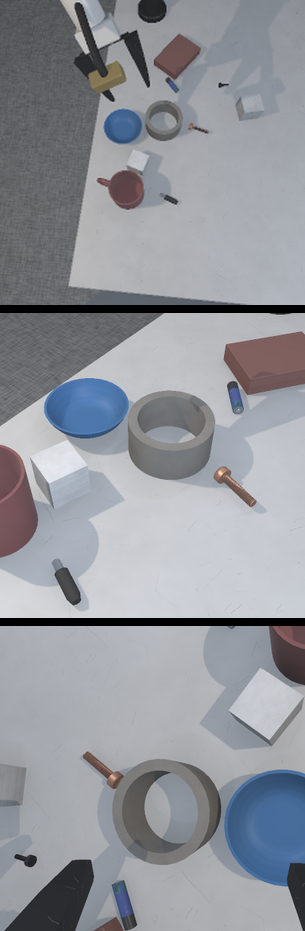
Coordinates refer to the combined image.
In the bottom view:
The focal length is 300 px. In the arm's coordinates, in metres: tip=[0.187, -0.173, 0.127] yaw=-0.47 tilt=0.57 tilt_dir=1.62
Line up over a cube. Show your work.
Cube: at (267, 706)
Going straight down, the gripper lands at: (248, 818)
Gap right in the picture ≈ 0.019 m
Gap up in the picture ≈ 0.098 m
Picture right, in the arm's axes = (cos(yaw), sin(yaw)) = (cos(-0.47), sin(-0.47)) = (0.892, -0.453)
Picture up, in the arm's axes = (-sin(yaw), cos(yaw)) = (0.453, 0.892)
Move = gap right × picture right + gap up × picture up = 0.019 × (0.892, -0.453) + 0.098 × (0.453, 0.892) = (0.061, 0.079) m
New position = tip + move = (0.187, -0.173) + (0.061, 0.079) = (0.248, -0.094) m
Length of the move = √(0.061² + 0.079²) = 0.100 m
Lined up already (within 0.02 m)? 0.100 ≥ 0.02, so no
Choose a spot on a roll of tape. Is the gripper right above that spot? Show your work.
Roll of tape: at (137, 822)
Going straight down, the gripper lands at: (248, 818)
Gap right in the picture ≈ -0.112 m
Gap up in the picture ≈ -0.009 m
Picture right, in the arm's axes = (cos(yaw), sin(yaw)) = (cos(-0.47), sin(-0.47)) = (0.892, -0.453)
Picture up, in the arm's axes = (-sin(yaw), cos(yaw)) = (0.453, 0.892)
Move = gap right × picture right + gap up × picture up = -0.112 × (0.892, -0.453) + (-0.009) × (0.453, 0.892) = (-0.104, 0.043) m
New position = tip + move = (0.187, -0.173) + (-0.104, 0.043) = (0.083, -0.130) m
Length of the move = √((-0.104)² + 0.043²) = 0.113 m
Lined up (within 0.02 m)? 0.113 ≥ 0.02, so no
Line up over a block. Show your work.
Block: at (4, 784)
Going straight down, the gripper lands at: (248, 818)
Gap right in the picture ≈ -0.287 m
Gap up in the picture ≈ 0.028 m
Picture right, in the arm's axes = (cos(yaw), sin(yaw)) = (cos(-0.47), sin(-0.47)) = (0.892, -0.453)
Picture up, in the arm's axes = (-sin(yaw), cos(yaw)) = (0.453, 0.892)
Move = gap right × picture right + gap up × picture up = -0.287 × (0.892, -0.453) + 0.028 × (0.453, 0.892) = (-0.243, 0.155) m
New position = tip + move = (0.187, -0.173) + (-0.243, 0.155) = (-0.056, -0.018) m
Length of the move = √((-0.243)² + 0.155²) = 0.288 m
Lined up already (within 0.02 m)? 0.288 ≥ 0.02, so no
